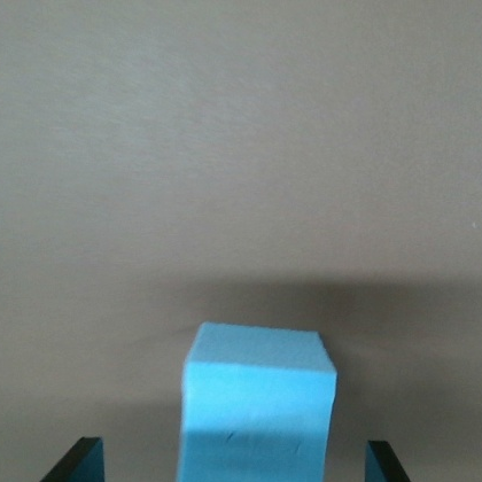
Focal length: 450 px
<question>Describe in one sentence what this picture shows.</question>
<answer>A light blue block sits on a plain greyish-brown surface, with the dark tips of a gripper's two fingers visible on either side of it at the bottom edge.</answer>
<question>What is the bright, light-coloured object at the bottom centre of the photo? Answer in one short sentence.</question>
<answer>It is a light blue block.</answer>
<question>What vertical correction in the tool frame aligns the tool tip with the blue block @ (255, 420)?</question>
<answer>up: 1.4 cm</answer>
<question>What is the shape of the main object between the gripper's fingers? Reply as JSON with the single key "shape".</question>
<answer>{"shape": "cuboid"}</answer>
